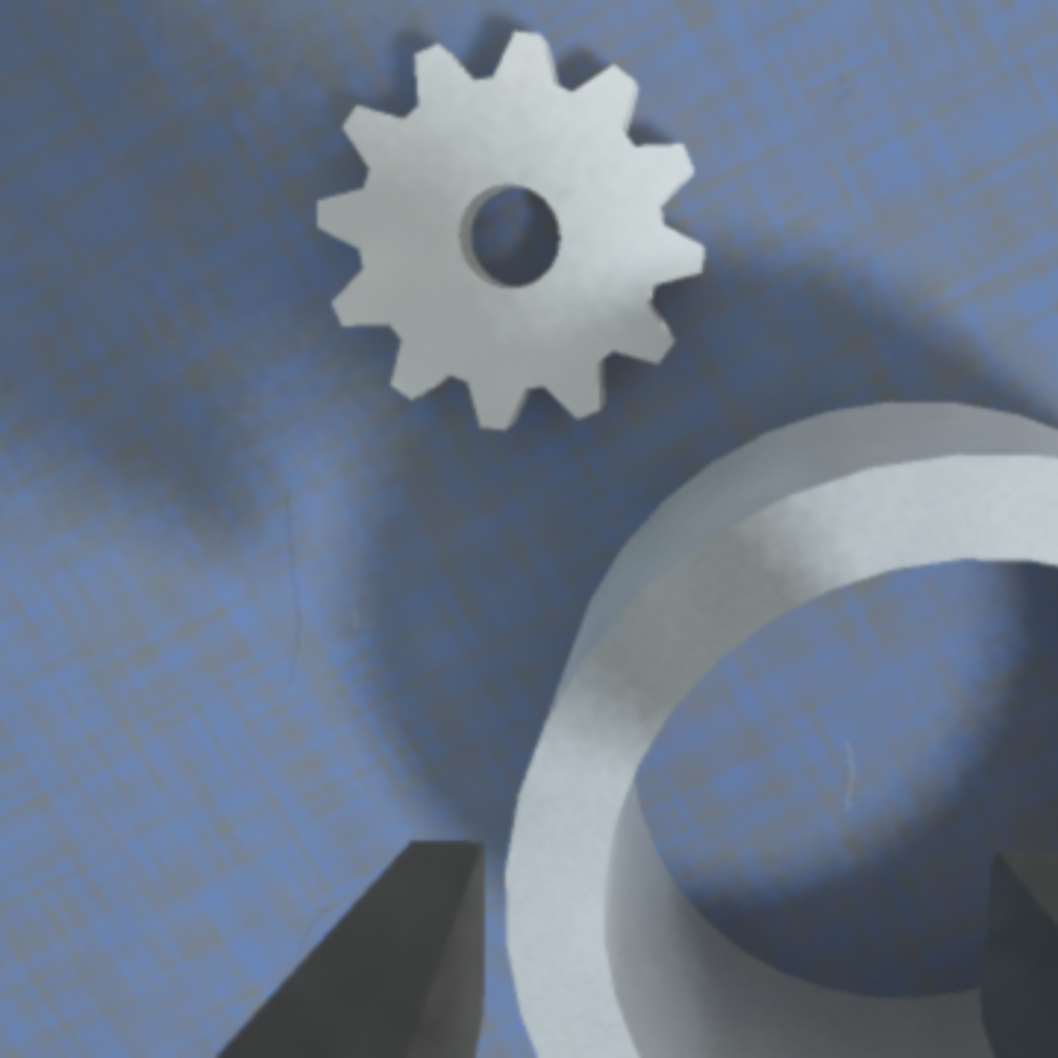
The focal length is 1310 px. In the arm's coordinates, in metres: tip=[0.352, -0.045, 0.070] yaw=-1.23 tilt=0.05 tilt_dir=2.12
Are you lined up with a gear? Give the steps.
Gear: at (442, 207)
Spot straight below the gripper: (728, 690)
Offset right in the picture ≈ -0.038 m
Offset up in the picture ≈ 0.062 m
Picture right, in the arm's axes = (cos(yaw), sin(yaw)) = (cos(-1.23), sin(-1.23)) = (0.334, -0.942)
Picture up, in the arm's axes = (-sin(yaw), cos(yaw)) = (0.942, 0.334)
Move = offset right × picture right + offset up × picture up = -0.038 × (0.334, -0.942) + 0.062 × (0.942, 0.334) = (0.046, 0.057) m
Goal = tip + move = (0.352, -0.045) + (0.046, 0.057) = (0.398, 0.012) m
Length of the move = √(0.046² + 0.057²) = 0.073 m
Lined up (within 0.02 m)? 0.073 ≥ 0.02, so no
